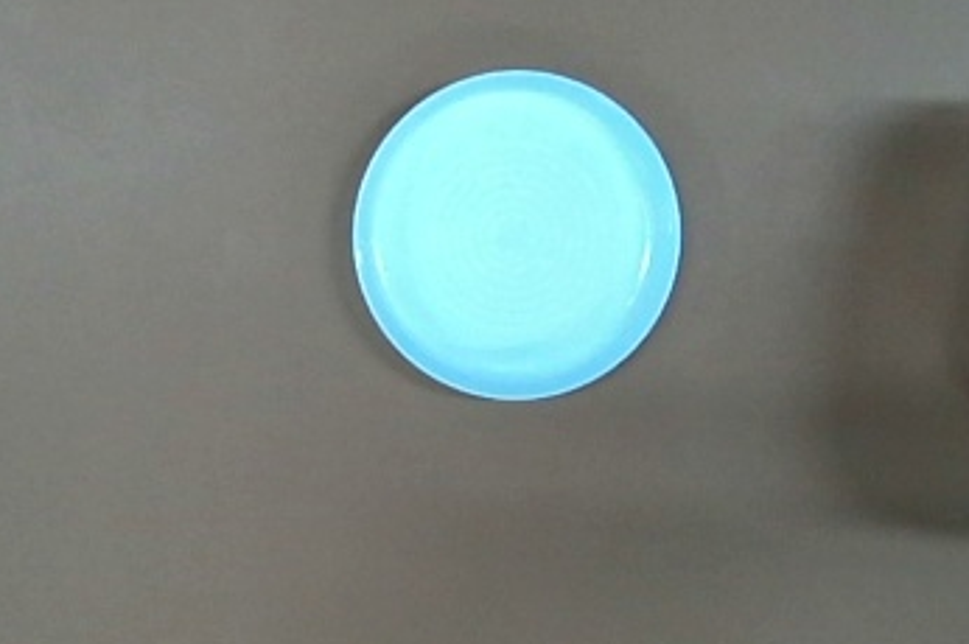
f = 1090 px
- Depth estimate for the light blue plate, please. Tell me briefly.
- Close to 627 mm.
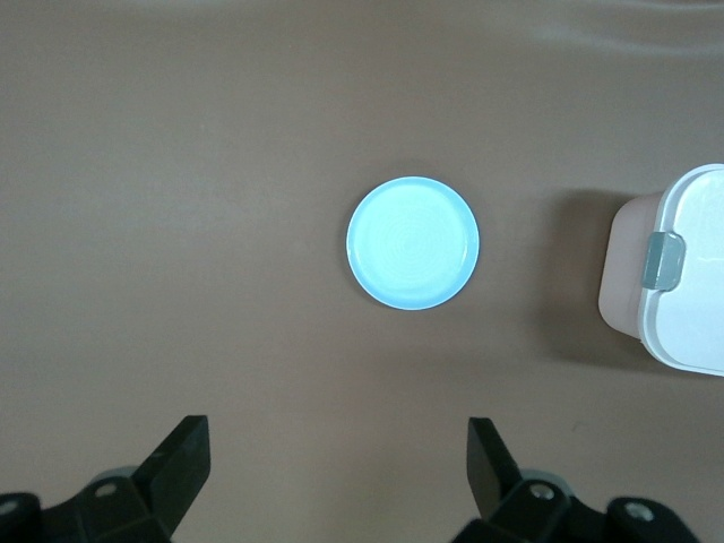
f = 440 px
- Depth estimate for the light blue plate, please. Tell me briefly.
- Close to 627 mm.
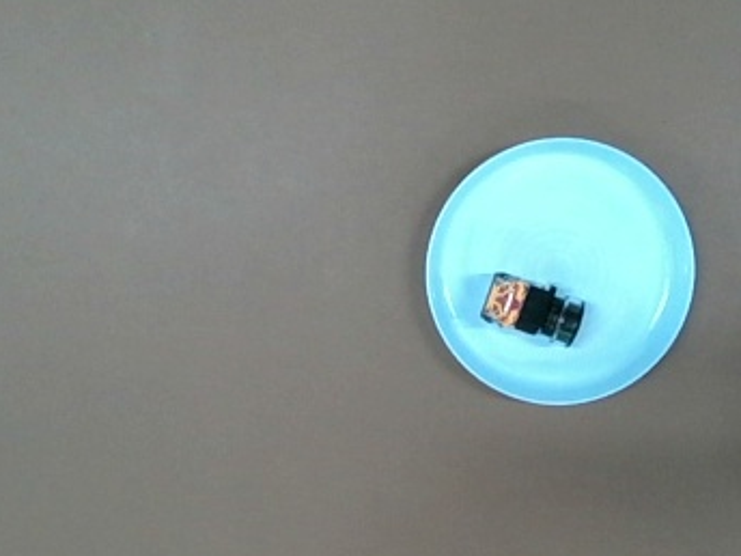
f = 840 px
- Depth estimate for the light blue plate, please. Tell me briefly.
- Close to 591 mm.
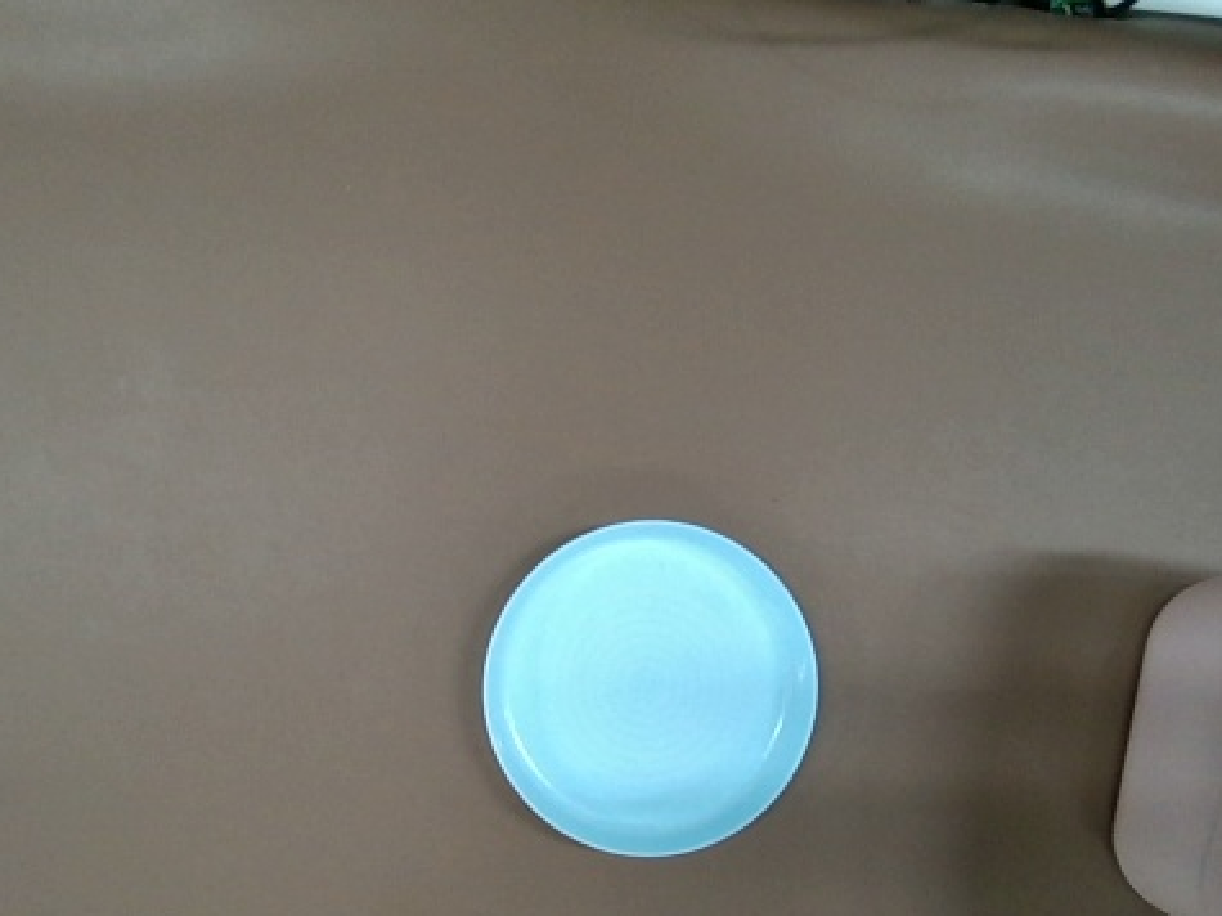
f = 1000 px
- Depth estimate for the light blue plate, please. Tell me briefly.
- Close to 565 mm.
